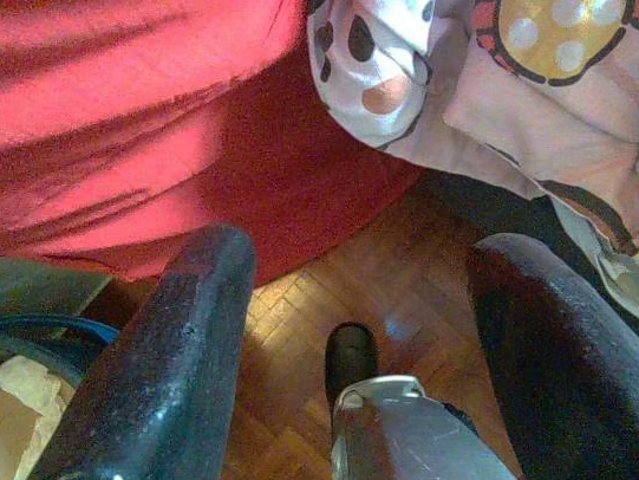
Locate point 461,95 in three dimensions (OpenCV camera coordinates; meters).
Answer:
(0.078, -0.080, 0.259)

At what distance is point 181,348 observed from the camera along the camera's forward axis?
0.06 m

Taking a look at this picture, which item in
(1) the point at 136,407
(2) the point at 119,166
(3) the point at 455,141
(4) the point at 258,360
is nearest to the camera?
(1) the point at 136,407

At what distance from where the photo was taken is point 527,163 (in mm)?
277

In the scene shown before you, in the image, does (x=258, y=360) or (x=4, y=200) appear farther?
(x=258, y=360)

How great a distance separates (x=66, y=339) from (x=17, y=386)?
104mm

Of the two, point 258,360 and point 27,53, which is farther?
point 258,360

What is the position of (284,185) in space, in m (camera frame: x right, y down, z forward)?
(-0.031, -0.046, 0.401)

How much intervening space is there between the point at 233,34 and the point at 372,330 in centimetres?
49.8

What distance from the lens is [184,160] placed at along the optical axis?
28.8cm

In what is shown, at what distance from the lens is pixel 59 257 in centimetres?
28.5

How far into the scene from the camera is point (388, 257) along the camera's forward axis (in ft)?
2.16

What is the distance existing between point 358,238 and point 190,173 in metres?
0.39

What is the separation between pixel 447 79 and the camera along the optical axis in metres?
0.27

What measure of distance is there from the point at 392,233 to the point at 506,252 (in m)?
0.57

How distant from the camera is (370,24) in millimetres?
234

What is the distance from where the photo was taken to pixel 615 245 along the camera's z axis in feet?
0.86
